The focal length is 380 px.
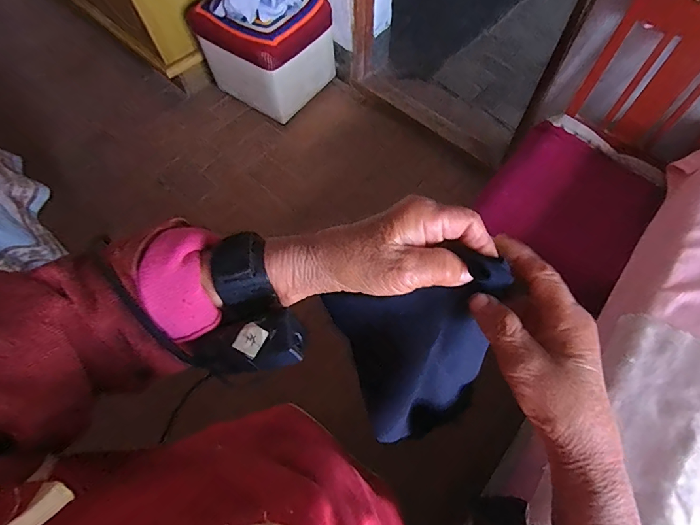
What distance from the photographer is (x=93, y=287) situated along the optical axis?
26.8 centimetres

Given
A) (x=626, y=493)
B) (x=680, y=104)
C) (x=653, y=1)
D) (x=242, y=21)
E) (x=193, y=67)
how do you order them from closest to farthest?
1. (x=626, y=493)
2. (x=653, y=1)
3. (x=680, y=104)
4. (x=242, y=21)
5. (x=193, y=67)

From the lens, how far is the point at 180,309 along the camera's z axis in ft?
0.837

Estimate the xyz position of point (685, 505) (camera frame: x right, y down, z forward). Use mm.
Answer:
(462, 333, 498)

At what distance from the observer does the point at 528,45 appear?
1973 millimetres

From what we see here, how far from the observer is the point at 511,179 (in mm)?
991

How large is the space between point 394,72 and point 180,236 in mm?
1821

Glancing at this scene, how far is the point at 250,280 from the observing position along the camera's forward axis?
0.854 ft

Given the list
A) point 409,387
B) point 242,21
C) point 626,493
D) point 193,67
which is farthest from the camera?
point 193,67

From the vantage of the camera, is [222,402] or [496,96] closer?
[222,402]

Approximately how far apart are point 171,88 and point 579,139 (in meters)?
1.783

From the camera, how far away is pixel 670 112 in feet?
2.728

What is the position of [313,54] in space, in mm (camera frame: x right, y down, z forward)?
(-145, -853, 1551)

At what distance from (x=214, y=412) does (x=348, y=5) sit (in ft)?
4.876

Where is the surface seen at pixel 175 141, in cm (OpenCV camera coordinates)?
(-75.2, -53.4, 173.8)

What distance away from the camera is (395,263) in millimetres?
226

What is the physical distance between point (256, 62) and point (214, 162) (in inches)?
18.36

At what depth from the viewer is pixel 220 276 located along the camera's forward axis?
0.254 meters

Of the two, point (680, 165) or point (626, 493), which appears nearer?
point (626, 493)

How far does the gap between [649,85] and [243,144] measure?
1462 millimetres

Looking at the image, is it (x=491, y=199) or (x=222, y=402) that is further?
(x=491, y=199)

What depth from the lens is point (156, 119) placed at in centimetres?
172.9

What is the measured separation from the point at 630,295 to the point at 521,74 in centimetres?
161.6
